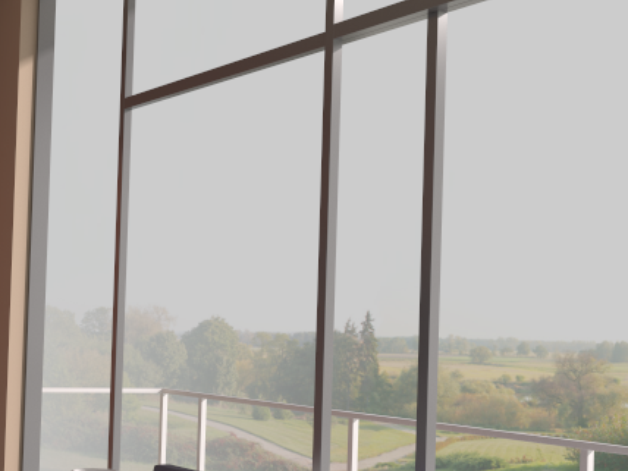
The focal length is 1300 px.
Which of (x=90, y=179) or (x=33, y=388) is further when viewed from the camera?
(x=90, y=179)

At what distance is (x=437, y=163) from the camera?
3.88 metres

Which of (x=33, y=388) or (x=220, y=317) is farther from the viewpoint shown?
(x=220, y=317)

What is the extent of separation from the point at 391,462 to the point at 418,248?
150 inches

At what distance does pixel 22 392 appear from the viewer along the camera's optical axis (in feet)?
21.2

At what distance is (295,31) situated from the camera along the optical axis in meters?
23.7

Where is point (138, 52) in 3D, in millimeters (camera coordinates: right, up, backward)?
(-3243, 3383, -24031)

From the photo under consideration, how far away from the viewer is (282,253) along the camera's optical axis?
23444 mm

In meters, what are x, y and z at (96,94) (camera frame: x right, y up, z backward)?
(-4.04, 2.61, -24.05)

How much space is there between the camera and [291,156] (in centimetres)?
2355

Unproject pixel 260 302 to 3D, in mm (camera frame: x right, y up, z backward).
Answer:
(-970, -1220, -23417)

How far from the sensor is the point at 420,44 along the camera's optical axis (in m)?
23.4

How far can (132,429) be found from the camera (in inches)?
925

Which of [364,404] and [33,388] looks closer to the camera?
[33,388]

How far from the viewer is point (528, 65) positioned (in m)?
23.2

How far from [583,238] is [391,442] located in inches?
192

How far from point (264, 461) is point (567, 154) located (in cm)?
757

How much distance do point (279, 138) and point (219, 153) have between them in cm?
113

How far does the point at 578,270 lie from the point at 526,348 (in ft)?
5.31

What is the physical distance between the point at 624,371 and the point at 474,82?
18.5 ft

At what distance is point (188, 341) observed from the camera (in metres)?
23.5
